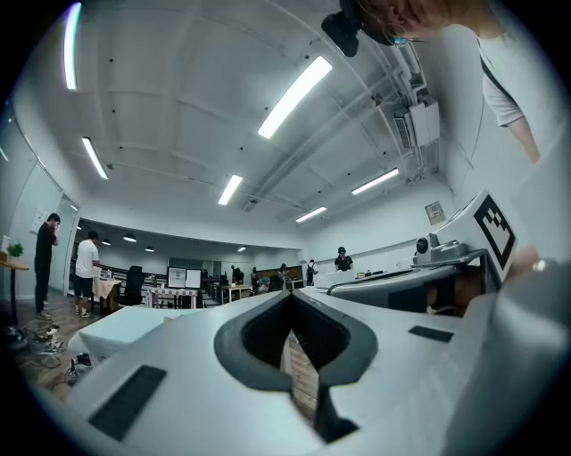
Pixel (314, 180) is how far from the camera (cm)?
357.1 cm.
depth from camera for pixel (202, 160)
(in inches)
108.4 in.
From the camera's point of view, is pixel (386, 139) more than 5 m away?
No.
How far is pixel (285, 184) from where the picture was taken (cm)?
372.0 cm.
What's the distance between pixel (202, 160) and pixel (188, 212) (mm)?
1668 mm.
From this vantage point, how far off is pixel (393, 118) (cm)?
163.6 cm.
